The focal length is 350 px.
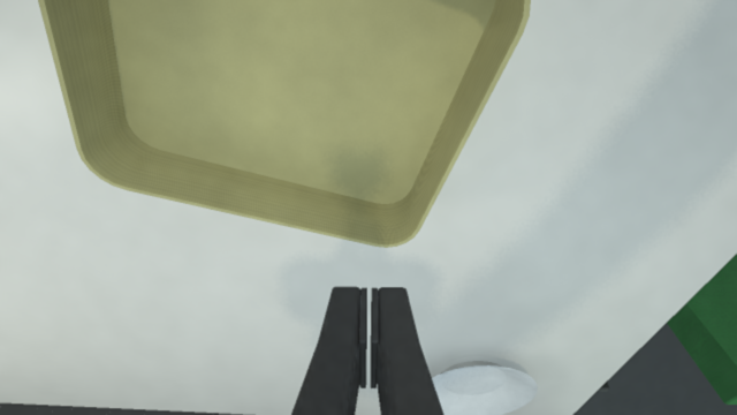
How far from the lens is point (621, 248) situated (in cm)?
30.4

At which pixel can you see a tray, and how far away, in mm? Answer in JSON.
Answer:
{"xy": [282, 102], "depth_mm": 226}

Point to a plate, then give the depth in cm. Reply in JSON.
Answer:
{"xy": [483, 389], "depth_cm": 46.5}

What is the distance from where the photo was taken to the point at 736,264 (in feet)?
4.511

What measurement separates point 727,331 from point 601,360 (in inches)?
45.16

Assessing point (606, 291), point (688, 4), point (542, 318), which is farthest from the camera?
point (542, 318)

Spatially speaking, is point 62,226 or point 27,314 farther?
point 27,314

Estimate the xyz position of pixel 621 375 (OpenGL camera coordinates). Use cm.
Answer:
(159.6, -105.8, -223.8)

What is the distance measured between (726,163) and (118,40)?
405 mm

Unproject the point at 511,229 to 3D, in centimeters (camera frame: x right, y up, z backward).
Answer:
(11.9, -1.9, -29.4)

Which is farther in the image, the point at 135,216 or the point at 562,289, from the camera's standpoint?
the point at 562,289

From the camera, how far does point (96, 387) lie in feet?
1.634

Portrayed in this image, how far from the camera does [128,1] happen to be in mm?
192

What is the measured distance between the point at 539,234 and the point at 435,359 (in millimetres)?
216

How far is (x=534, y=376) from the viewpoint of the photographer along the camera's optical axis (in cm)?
44.8

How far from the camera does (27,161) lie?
263 mm

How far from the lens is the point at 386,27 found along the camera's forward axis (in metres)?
0.197

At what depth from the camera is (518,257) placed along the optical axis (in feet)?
1.031

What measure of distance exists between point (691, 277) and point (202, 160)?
1.420ft
